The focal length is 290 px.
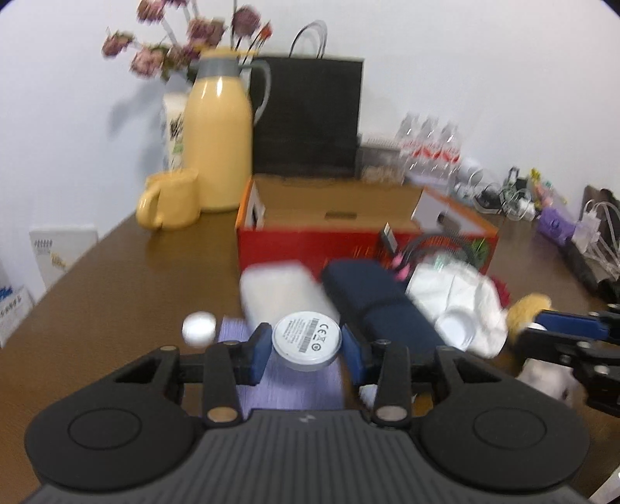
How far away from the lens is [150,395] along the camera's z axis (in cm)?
6.0

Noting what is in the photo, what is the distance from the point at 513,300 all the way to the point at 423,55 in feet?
2.225

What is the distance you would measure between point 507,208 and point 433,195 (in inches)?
16.29

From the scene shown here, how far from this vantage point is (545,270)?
402 millimetres

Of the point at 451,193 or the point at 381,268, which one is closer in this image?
the point at 381,268

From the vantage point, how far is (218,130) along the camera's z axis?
458mm

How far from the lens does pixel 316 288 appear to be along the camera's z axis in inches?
9.65

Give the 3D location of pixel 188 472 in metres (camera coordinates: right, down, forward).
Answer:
(-0.022, 0.039, 0.039)

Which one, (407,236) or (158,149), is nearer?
(407,236)

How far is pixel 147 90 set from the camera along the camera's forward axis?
2.019ft

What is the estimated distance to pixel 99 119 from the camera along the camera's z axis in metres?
0.629

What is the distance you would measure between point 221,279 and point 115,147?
695 millimetres

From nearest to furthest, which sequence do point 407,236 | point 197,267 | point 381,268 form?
1. point 381,268
2. point 407,236
3. point 197,267

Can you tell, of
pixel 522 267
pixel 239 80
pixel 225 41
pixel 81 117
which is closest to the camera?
pixel 522 267

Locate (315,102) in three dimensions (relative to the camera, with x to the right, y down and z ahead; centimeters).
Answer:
(1.6, -34.9, 57.7)

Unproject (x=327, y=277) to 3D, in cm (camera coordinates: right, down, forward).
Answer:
(1.6, 1.6, 25.0)

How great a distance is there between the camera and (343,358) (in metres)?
0.224

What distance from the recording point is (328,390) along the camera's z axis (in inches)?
7.61

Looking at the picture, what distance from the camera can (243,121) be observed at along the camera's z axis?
0.482 m

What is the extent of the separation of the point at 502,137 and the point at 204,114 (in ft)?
2.805

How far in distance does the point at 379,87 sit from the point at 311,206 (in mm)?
428

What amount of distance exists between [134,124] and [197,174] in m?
0.431

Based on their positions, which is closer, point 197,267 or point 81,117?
point 197,267
